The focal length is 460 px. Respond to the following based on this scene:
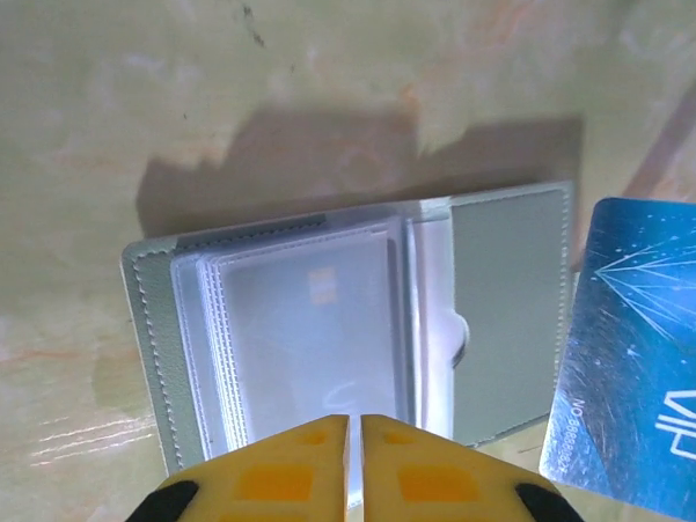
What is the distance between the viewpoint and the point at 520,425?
7.56 inches

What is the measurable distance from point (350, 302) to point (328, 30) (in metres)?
0.079

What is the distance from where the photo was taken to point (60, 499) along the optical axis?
4.91 inches

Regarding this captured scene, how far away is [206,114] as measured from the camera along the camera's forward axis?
0.398 feet

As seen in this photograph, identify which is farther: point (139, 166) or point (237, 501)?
point (139, 166)

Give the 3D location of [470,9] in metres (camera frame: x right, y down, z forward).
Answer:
(0.040, -0.082, 0.149)

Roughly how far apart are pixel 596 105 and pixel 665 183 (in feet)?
0.208

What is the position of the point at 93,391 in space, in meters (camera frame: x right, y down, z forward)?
(-0.070, 0.036, 0.123)

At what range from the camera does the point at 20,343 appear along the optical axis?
113mm

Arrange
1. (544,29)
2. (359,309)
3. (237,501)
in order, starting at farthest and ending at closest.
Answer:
(544,29), (359,309), (237,501)

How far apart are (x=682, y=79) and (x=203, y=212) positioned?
0.216 metres

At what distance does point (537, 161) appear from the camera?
176 millimetres

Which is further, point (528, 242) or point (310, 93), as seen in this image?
point (528, 242)

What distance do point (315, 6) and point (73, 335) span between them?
11.1 centimetres

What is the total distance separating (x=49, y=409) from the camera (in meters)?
0.119

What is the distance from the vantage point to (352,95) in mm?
138

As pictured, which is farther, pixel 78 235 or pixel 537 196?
pixel 537 196

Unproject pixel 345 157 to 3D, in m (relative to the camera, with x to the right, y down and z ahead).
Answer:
(-0.001, -0.032, 0.141)

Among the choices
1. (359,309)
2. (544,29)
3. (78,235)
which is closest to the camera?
(78,235)

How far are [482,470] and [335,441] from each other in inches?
0.95

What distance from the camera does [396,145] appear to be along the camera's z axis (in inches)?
5.81

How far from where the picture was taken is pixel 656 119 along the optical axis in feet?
0.659

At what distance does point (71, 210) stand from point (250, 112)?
2.06 inches
